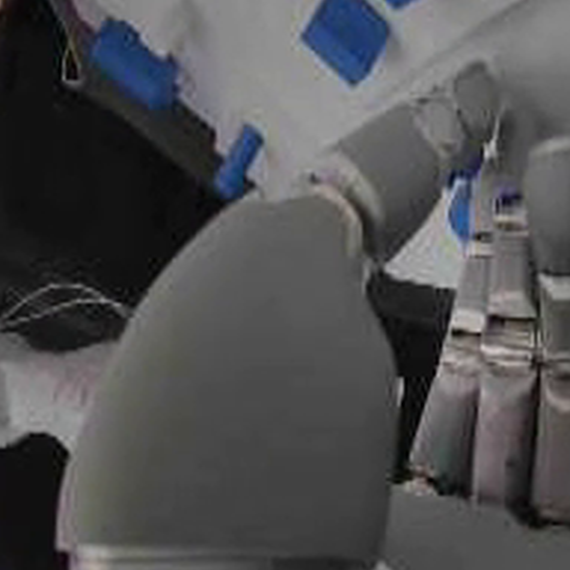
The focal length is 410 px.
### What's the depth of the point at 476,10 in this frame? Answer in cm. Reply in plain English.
By my estimate, the point at 476,10 is 8.3 cm from the camera.

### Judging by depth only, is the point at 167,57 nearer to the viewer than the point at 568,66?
no

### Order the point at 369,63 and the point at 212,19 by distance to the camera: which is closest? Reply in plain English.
Of the point at 369,63 and the point at 212,19, the lower depth value goes to the point at 369,63.

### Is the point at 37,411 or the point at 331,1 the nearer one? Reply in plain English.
Between the point at 37,411 and the point at 331,1, the one that comes first in depth is the point at 331,1.

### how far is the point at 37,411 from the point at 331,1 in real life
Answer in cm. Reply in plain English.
The estimated distance from the point at 37,411 to the point at 331,1 is 49.6 cm.

